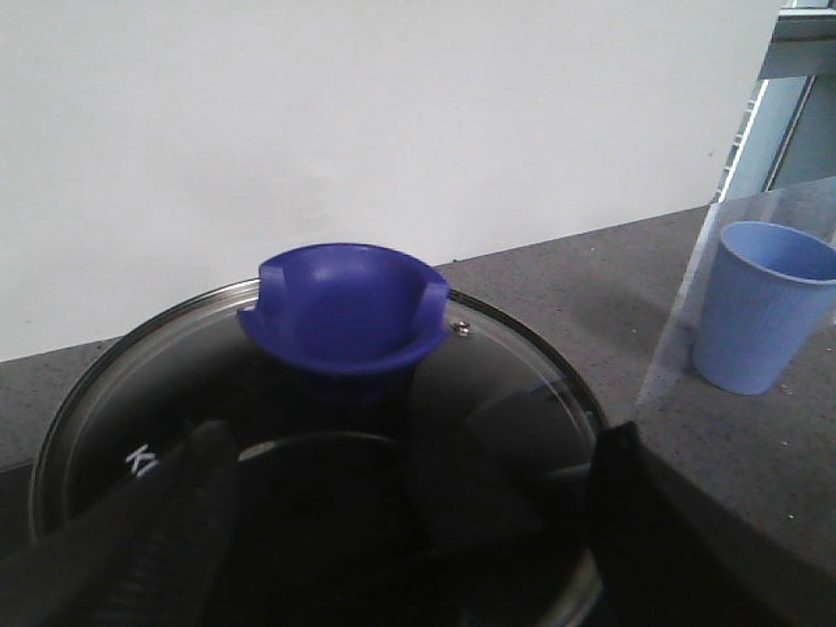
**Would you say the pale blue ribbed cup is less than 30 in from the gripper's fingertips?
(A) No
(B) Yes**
B

